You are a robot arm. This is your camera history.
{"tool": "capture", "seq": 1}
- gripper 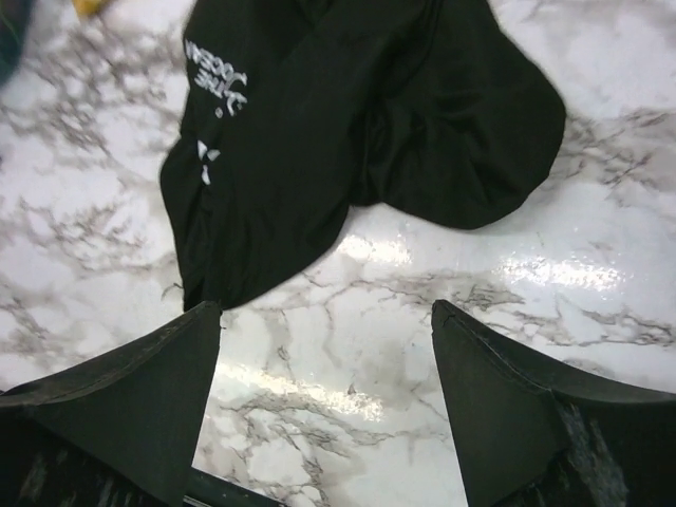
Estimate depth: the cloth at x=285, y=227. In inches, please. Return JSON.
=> {"result_in": 14}
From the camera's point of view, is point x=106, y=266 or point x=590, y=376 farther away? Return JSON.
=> {"result": "point x=106, y=266"}
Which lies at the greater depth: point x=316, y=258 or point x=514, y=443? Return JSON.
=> {"result": "point x=316, y=258"}
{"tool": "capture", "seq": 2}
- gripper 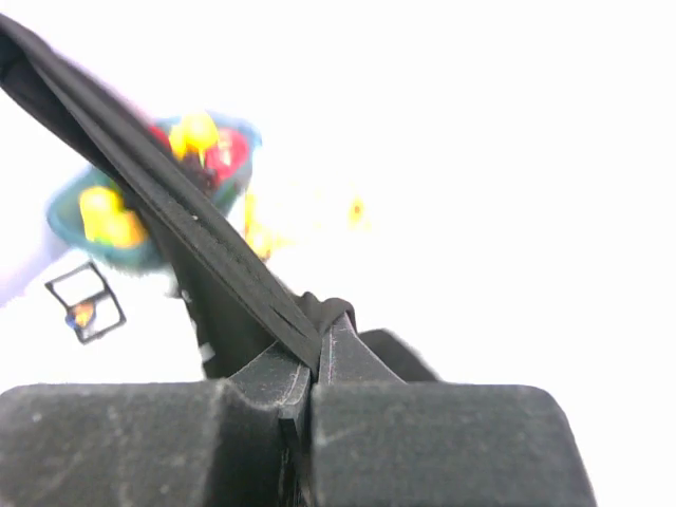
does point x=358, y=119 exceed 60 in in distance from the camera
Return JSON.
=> {"result": false}
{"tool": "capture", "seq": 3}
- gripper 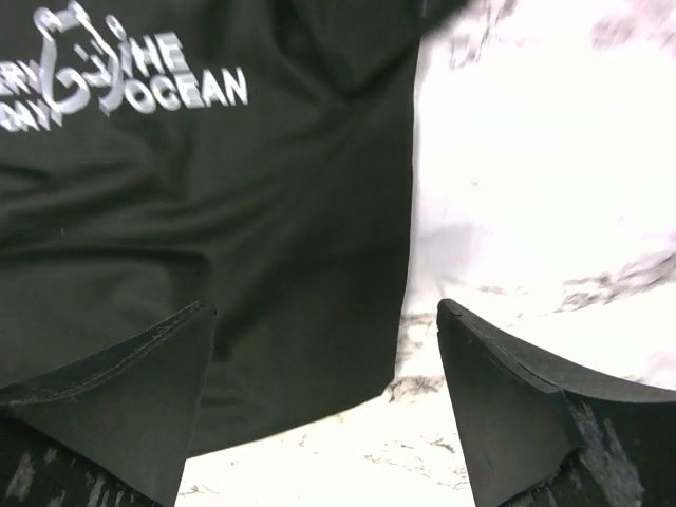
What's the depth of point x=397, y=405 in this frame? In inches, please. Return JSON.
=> {"result_in": 9}
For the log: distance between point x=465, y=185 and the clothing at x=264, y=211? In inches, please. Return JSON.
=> {"result_in": 4}
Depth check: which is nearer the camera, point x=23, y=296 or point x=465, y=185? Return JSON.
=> {"result": "point x=465, y=185"}
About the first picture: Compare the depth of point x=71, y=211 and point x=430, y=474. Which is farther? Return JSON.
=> {"result": "point x=71, y=211"}
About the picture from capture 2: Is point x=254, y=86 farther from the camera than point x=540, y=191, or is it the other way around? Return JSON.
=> {"result": "point x=254, y=86"}
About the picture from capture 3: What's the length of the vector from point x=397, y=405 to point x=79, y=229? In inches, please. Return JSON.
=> {"result_in": 8}
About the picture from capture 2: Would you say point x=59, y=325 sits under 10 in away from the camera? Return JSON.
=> {"result": false}
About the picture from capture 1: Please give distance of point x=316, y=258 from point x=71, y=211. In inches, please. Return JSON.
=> {"result_in": 12}
